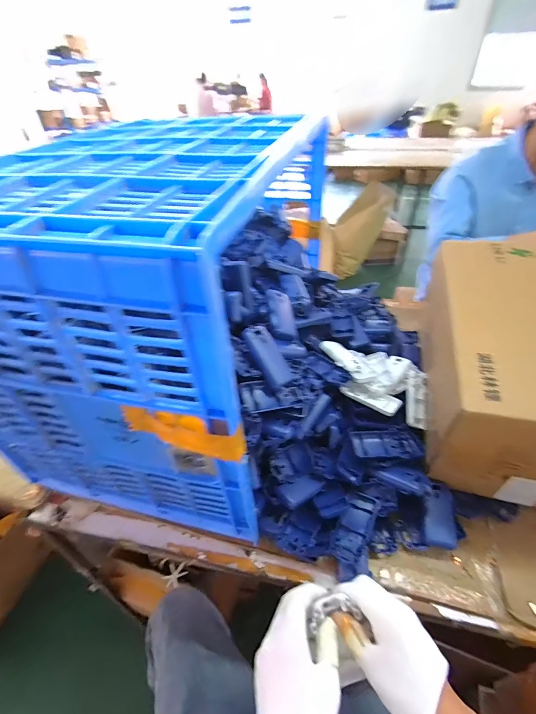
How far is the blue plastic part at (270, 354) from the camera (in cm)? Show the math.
Edge pixels: (249, 327), (284, 386)
Actual size ≈ 9.8 cm
Apparent size = √((284 − 249)² + (386 − 327)²) = 69 px
Focal length ≈ 330 px
Distance from the camera = focal length × actual size ÷ apparent size = 330 × 9.8 ÷ 69 = 46.9 cm
